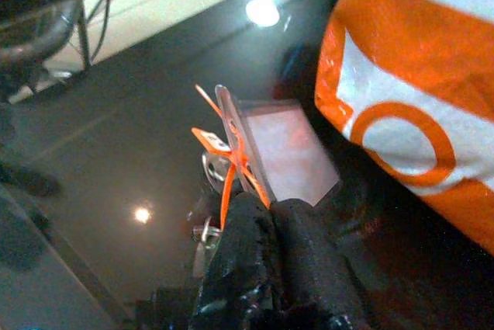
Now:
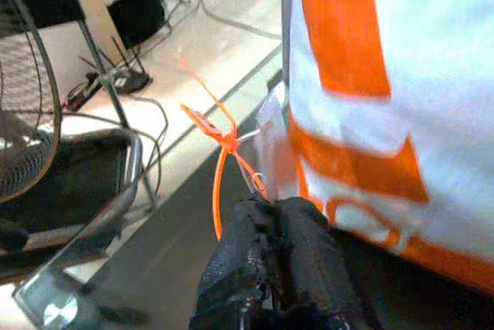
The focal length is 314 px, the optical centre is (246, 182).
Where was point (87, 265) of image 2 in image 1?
out of view
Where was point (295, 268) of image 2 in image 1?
on the gripper
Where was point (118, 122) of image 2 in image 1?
out of view
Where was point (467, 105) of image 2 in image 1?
out of view
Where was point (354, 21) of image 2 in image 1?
out of view
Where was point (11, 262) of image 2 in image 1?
out of view
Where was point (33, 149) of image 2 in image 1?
out of view
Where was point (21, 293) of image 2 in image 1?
out of view
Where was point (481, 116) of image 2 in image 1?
out of view
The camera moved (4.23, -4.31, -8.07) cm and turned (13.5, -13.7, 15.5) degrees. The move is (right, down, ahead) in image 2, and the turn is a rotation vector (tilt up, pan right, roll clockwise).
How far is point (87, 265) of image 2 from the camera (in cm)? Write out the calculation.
In image 1: out of view, so can't triangulate
Depth ≈ 29.7 cm
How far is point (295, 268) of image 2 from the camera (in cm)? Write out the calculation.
In image 1: it moves with the camera, so can't triangulate
Depth ≈ 6.5 cm
